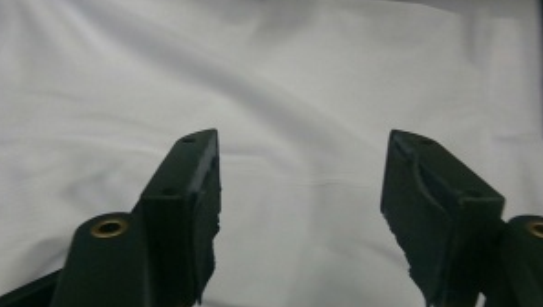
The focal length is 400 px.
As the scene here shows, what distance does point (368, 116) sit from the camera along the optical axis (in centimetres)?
20.6

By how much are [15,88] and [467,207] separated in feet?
0.83

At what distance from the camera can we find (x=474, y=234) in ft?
0.25

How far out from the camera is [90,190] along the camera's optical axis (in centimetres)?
18.4

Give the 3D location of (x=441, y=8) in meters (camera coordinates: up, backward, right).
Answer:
(0.094, -0.262, 0.111)

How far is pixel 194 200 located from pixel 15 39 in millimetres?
259

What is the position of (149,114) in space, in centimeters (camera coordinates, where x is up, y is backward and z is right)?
(2.0, -21.1, -6.4)

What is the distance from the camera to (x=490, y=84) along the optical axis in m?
0.21

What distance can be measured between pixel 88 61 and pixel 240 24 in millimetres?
97

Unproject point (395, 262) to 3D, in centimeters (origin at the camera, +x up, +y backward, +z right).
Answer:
(-4.3, -15.4, 4.9)

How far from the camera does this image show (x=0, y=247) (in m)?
0.17

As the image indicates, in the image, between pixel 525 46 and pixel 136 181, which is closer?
pixel 136 181

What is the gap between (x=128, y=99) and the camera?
0.22 m

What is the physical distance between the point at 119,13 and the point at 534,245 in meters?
0.28

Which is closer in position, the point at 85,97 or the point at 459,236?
the point at 459,236

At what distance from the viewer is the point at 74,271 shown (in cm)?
6.2

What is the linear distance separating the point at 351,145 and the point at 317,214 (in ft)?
0.14

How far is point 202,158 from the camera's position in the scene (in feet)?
0.30

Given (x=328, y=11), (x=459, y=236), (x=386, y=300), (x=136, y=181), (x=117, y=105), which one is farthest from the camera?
(x=328, y=11)

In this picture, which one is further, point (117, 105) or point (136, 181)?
point (117, 105)

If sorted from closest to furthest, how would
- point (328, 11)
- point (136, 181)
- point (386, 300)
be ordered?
1. point (386, 300)
2. point (136, 181)
3. point (328, 11)

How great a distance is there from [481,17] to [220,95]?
17.2cm

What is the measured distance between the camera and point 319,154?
191 mm
